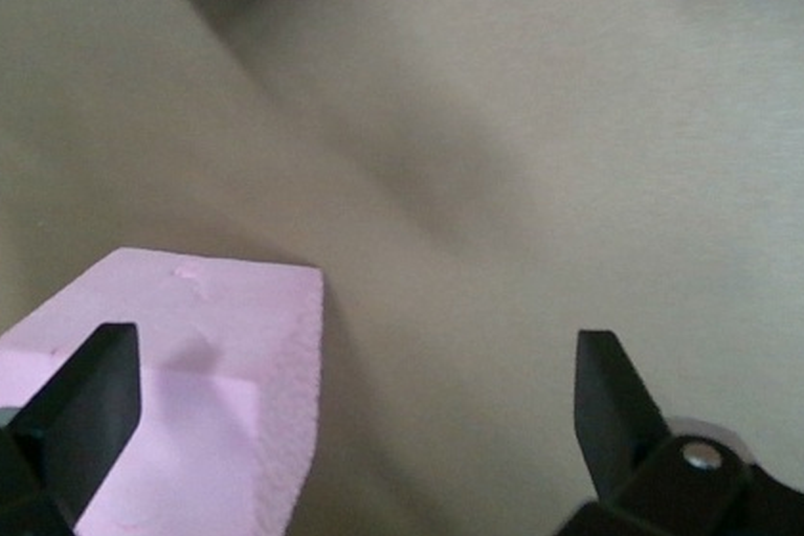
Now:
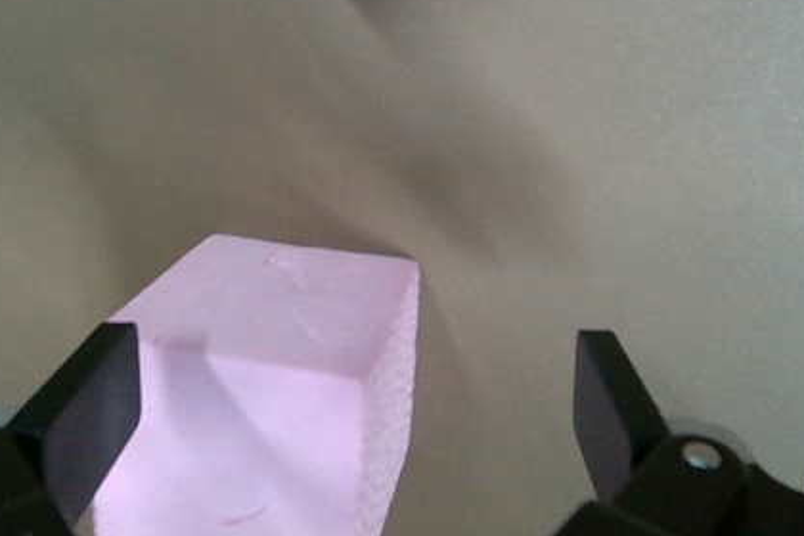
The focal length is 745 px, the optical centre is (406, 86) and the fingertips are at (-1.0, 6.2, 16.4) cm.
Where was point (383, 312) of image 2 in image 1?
[285, 318]
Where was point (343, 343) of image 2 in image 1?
[245, 348]
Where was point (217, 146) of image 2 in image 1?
[110, 172]
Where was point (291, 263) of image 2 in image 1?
[196, 273]
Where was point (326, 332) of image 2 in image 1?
[228, 338]
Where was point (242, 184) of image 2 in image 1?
[139, 205]
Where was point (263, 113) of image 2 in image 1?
[150, 144]
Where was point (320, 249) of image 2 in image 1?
[225, 260]
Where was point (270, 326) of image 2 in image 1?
[172, 333]
